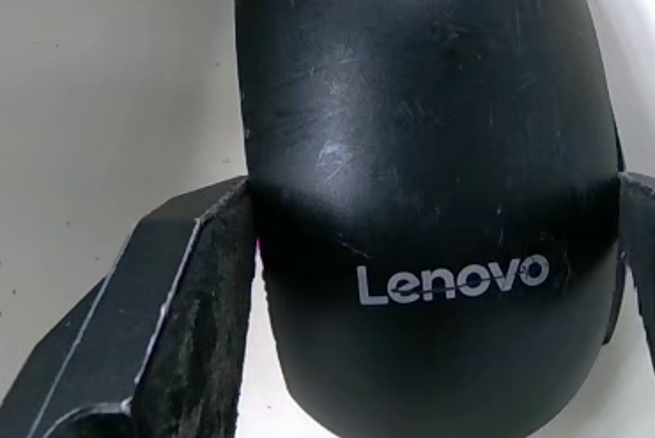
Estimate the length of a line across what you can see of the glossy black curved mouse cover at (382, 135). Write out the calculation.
Real span ~ 5.3 cm
Opposite edges: (246, 156), (608, 102)
Apparent span = sqrt((608 - 246)**2 + (156 - 102)**2) = 366 px
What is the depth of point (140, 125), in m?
0.13
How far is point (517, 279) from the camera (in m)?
0.09
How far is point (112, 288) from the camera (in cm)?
6.4
